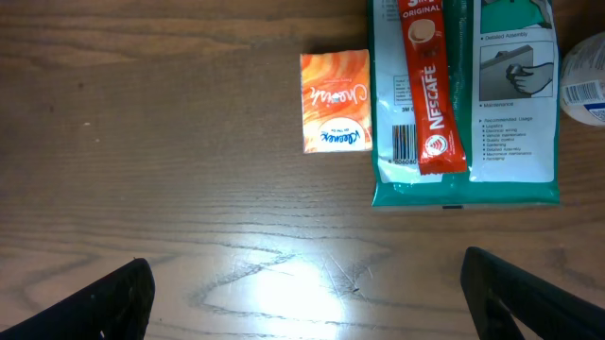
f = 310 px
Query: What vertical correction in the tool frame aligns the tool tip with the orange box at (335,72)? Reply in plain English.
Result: Offset is 0.043m up.
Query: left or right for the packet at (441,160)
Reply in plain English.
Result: The answer is right.
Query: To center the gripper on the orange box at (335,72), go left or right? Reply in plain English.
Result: For the orange box at (335,72), it's right.
